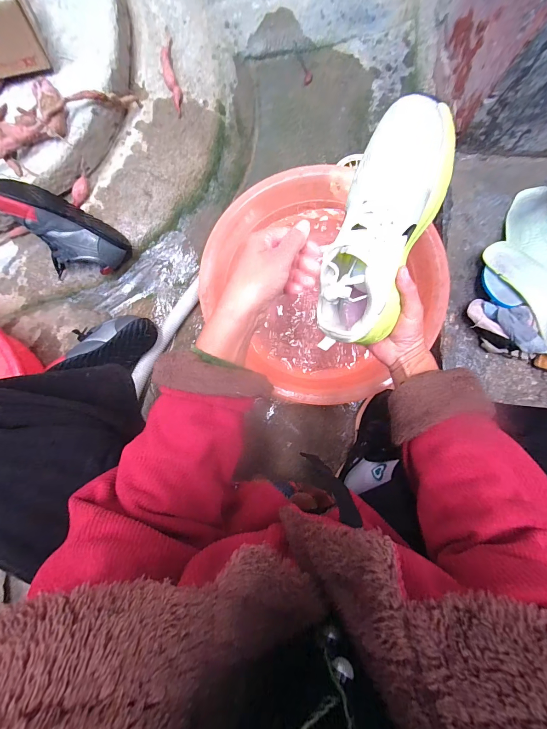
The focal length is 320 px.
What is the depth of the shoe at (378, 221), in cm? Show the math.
Edge pixels: (424, 94), (324, 350)
Physical size across the view ≈ 30.8 cm
Apparent size = √((424 - 324)² + (350 - 94)²) = 275 px
Depth = focal length · physical size / apparent size = 320 · 30.8 / 275 = 35.8 cm
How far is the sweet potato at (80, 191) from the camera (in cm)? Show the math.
Edge pixels: (87, 178), (73, 205)
Physical size across the view ≈ 6.2 cm
Apparent size = √((87 - 73)² + (205 - 178)²) = 30 px
Depth = focal length · physical size / apparent size = 320 · 6.2 / 30 = 66.1 cm
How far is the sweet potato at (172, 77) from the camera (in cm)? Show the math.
Edge pixels: (164, 45), (179, 117)
Physical size across the view ≈ 15.9 cm
Apparent size = √((179 - 164)² + (117 - 45)²) = 74 px
Depth = focal length · physical size / apparent size = 320 · 15.9 / 74 = 68.8 cm
